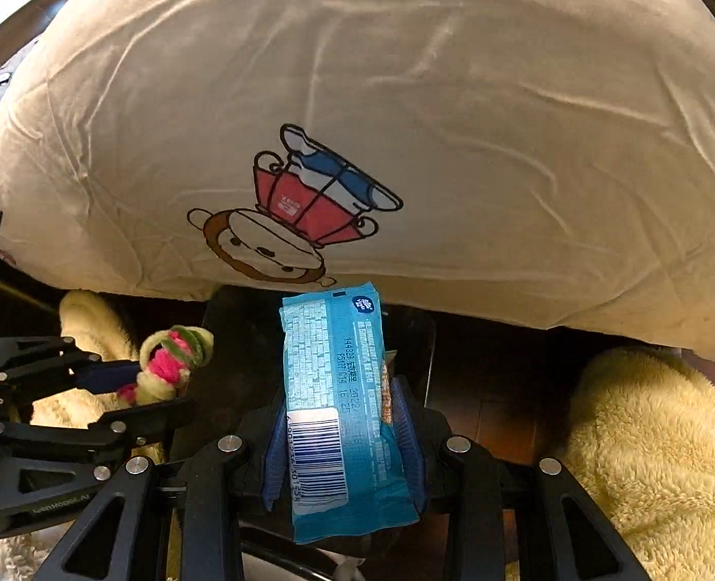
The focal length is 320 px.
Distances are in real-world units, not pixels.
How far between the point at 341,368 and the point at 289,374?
0.017 metres

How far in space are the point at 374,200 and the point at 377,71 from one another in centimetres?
5.1

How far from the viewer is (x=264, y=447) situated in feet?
0.250

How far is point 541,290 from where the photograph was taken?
0.141 m

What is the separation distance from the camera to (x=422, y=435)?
8.3cm

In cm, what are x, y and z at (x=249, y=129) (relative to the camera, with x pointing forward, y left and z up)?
(9.2, 3.5, 5.5)

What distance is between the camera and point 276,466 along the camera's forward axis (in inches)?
2.97

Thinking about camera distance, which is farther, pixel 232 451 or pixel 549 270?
pixel 549 270

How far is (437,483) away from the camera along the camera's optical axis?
6.6 cm

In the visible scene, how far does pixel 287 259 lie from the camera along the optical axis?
0.164 meters

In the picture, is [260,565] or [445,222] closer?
[445,222]

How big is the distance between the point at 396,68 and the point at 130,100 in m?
0.095

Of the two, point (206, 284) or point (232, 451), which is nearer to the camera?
point (232, 451)

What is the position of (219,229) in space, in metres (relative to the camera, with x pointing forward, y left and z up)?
(0.150, 0.071, 0.032)

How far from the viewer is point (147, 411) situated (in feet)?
0.375

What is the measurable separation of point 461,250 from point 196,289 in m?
0.222

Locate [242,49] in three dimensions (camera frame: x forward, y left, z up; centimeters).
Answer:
(6.6, 3.1, 6.9)

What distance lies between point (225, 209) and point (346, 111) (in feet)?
0.258

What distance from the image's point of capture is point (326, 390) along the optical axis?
98 millimetres

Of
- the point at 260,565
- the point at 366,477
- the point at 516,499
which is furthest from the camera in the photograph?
the point at 260,565

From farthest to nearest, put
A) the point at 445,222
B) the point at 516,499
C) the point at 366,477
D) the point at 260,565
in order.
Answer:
1. the point at 260,565
2. the point at 445,222
3. the point at 366,477
4. the point at 516,499

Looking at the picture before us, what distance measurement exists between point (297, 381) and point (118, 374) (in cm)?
11.7

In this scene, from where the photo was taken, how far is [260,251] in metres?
0.162
